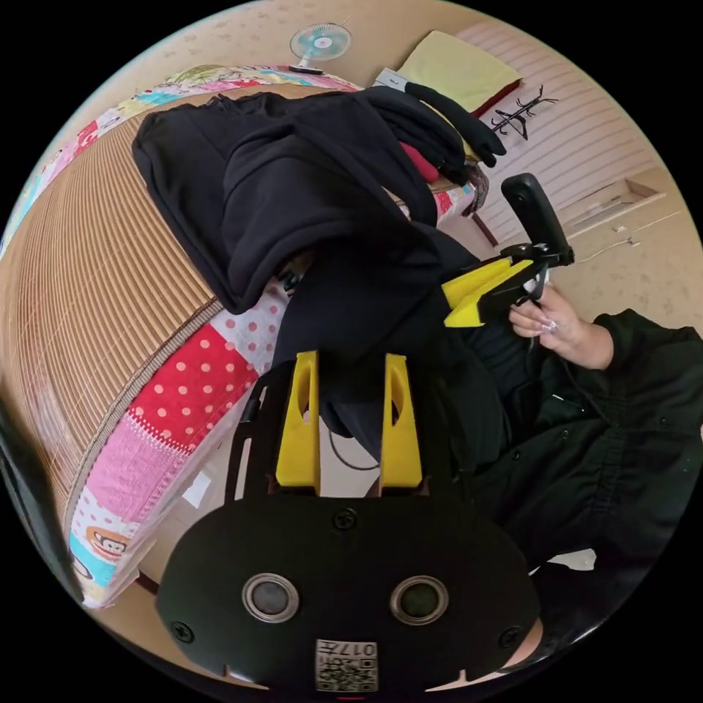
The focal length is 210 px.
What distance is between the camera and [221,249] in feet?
0.57

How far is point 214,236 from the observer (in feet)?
0.56

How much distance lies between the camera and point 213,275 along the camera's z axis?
0.552ft

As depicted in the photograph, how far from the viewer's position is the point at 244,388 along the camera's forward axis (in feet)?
0.74

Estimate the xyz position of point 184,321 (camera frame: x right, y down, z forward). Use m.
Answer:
(-0.168, -0.037, 0.162)

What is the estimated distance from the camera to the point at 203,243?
0.16 metres

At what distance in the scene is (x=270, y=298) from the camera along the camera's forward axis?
0.752 feet

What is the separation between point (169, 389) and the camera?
155 mm

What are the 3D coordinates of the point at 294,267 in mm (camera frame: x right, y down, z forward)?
(-75, -114, 238)

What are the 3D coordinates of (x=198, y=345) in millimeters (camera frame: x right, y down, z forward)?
(-159, -14, 176)

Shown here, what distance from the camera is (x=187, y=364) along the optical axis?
0.552 ft

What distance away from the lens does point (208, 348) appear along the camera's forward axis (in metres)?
0.18

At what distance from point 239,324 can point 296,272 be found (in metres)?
0.10
